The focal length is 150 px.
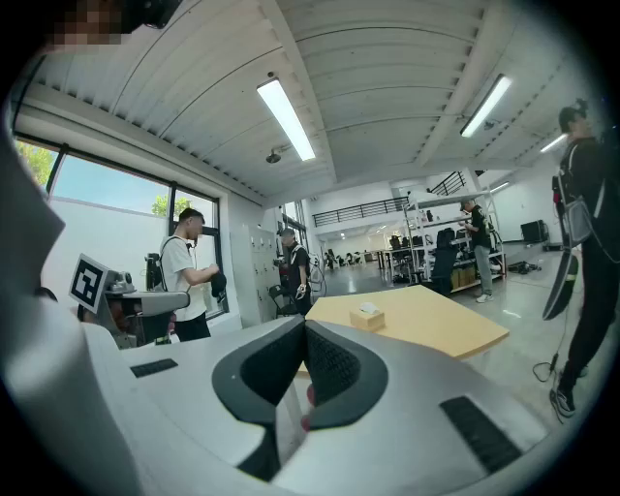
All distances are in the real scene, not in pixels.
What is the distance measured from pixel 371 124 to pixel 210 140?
216.0cm

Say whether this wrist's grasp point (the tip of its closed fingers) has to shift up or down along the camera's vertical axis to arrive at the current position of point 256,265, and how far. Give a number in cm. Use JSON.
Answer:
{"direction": "down", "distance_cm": 23.8}

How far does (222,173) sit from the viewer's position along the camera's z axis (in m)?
2.16

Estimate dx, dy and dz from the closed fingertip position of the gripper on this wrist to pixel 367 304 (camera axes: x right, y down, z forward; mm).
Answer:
(335, 261, 637)

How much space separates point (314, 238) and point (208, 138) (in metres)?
4.36

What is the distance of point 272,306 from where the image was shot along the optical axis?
94.74 inches

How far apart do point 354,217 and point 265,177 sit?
343.4 cm

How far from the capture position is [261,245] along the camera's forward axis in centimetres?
247.4

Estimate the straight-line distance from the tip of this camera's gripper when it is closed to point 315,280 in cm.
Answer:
183.8

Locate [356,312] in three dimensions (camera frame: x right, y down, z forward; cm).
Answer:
(26.2, 35.5, 74.2)

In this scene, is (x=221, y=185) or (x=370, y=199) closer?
(x=221, y=185)

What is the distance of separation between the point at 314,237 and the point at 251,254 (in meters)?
3.37

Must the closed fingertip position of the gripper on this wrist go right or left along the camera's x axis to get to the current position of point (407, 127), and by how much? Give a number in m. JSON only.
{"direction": "right", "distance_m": 1.489}

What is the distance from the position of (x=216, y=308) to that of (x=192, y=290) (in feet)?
5.71

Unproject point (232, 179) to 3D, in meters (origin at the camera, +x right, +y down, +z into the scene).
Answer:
(-1.409, -1.263, 2.393)

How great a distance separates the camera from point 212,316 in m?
2.01

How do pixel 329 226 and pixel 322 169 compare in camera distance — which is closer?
pixel 322 169

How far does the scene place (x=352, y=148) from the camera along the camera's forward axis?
209.3 centimetres

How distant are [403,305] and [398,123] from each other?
7.703ft

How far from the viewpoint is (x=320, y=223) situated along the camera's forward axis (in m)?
5.34

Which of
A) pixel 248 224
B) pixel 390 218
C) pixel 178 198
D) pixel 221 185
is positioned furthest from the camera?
pixel 390 218

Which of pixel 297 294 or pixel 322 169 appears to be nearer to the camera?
pixel 297 294

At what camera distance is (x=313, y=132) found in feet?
5.47

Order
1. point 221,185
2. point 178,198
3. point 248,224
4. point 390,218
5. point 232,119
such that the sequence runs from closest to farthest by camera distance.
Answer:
point 232,119, point 178,198, point 221,185, point 248,224, point 390,218

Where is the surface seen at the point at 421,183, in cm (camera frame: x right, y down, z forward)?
(466.0, -263.2, 482.2)

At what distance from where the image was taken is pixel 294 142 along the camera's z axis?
1.47 m

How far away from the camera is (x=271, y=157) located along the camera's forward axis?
1.59m
